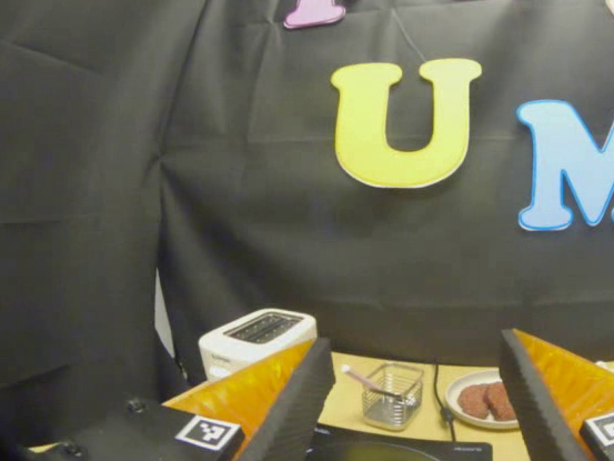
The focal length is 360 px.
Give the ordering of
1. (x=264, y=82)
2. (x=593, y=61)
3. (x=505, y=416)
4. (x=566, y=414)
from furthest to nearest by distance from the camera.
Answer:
(x=264, y=82)
(x=593, y=61)
(x=505, y=416)
(x=566, y=414)

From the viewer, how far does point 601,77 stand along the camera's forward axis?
0.531 meters

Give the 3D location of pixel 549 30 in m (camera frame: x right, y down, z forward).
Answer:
(0.552, -0.546, 0.572)

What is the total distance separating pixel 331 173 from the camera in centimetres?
80.9

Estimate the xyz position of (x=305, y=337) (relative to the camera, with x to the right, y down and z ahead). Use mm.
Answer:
(-12, 221, 630)

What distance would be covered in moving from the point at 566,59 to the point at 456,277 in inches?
25.34

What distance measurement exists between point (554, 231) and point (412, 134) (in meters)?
0.400

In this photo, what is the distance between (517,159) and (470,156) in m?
0.106

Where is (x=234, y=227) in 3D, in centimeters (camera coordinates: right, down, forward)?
(-19.0, -0.6, 91.8)

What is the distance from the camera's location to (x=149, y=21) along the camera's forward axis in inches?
32.63

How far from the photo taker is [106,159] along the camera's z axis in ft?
2.608

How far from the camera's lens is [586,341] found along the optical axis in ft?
1.858

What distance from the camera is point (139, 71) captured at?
33.33 inches

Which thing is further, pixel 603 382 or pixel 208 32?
pixel 208 32

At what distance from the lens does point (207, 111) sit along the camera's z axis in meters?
0.948

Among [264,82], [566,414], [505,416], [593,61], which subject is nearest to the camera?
[566,414]

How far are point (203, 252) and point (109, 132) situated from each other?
1.450 feet

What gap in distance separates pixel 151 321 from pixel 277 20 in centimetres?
103.1

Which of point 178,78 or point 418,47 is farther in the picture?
point 178,78

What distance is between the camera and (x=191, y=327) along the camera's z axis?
3.291 feet

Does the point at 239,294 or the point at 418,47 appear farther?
the point at 239,294

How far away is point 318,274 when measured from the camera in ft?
2.732

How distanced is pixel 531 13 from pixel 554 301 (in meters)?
0.801
